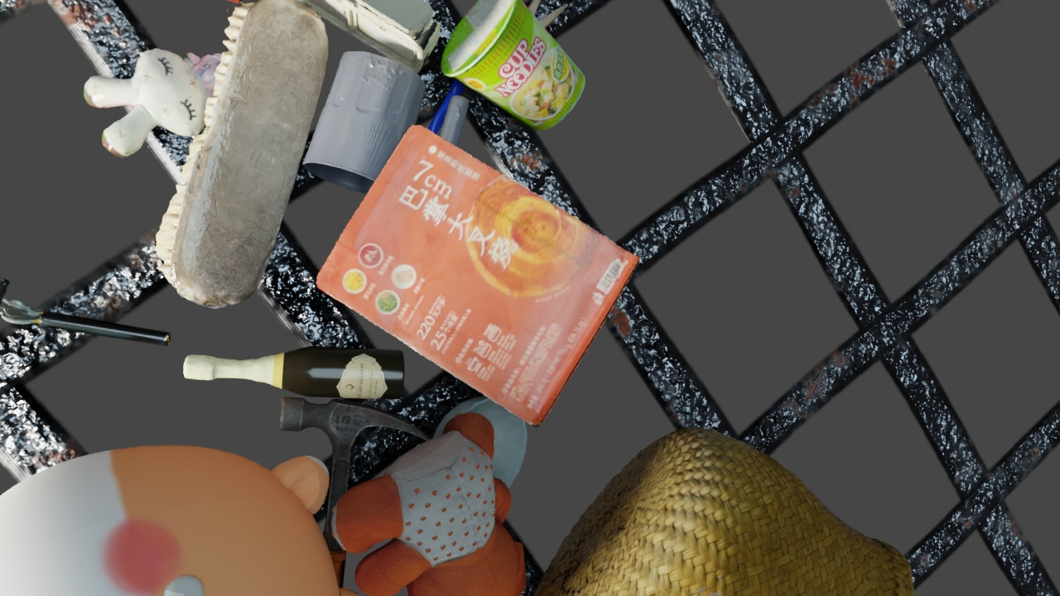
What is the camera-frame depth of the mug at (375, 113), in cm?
67.1
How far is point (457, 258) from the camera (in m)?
0.59
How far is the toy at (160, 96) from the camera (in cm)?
64.4
